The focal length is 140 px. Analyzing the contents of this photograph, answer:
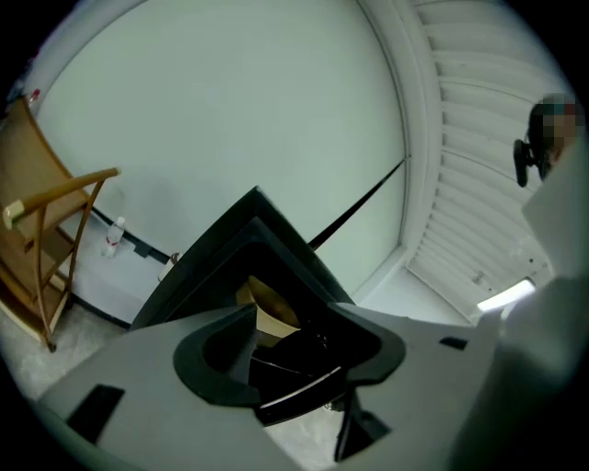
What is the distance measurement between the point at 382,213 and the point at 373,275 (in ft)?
4.654

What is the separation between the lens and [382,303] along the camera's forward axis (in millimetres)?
2806

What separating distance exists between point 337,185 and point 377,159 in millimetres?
511

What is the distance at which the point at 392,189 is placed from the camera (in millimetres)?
1316

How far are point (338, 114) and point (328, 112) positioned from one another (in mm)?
81

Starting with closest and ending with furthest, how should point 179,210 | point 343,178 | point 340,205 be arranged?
1. point 179,210
2. point 343,178
3. point 340,205

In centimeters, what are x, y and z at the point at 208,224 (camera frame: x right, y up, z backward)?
(-43.3, 5.3, -63.1)

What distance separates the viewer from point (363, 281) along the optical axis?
90.91 inches

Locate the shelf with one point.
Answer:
(301, 387)

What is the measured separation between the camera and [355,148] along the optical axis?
33.03 inches

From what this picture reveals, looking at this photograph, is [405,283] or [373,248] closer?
[373,248]

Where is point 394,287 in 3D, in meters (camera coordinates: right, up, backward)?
(2.434, -1.277, -2.860)

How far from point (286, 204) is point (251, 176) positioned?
26.6 centimetres

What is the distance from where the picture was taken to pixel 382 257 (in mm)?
2182

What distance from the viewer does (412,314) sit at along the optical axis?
2.343 metres

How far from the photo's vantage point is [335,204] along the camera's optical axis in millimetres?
1011

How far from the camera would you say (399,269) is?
9.267ft

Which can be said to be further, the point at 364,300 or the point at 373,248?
the point at 364,300
